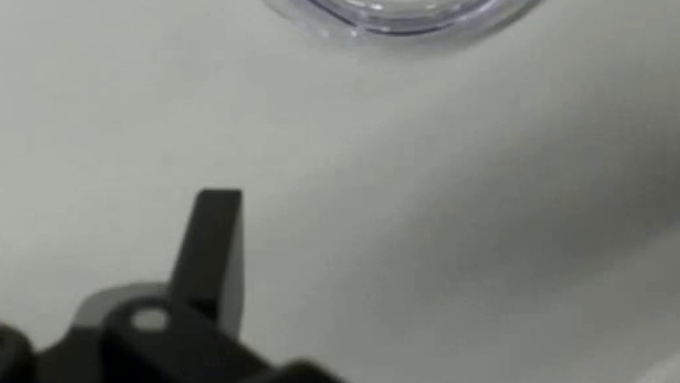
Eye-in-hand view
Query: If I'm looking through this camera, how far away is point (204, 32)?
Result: 24.4 cm
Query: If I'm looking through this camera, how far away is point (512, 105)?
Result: 26.0 cm
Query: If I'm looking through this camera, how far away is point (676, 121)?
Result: 26.5 cm
